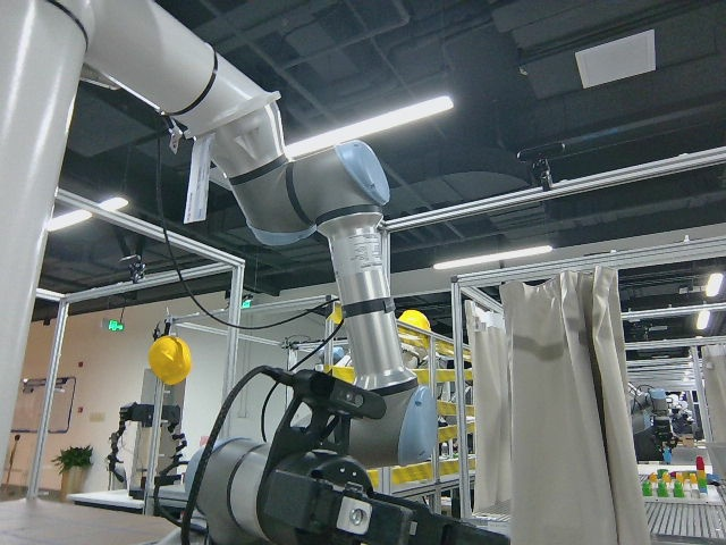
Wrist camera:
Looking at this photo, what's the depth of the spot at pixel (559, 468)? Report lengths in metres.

1.78 m

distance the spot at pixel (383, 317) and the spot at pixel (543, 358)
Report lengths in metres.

1.28 m

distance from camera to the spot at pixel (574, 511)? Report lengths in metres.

1.70 m

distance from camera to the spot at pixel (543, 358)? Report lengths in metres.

1.91 m

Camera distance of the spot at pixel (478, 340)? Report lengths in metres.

2.31 m

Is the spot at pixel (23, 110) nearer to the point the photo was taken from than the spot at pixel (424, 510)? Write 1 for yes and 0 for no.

0

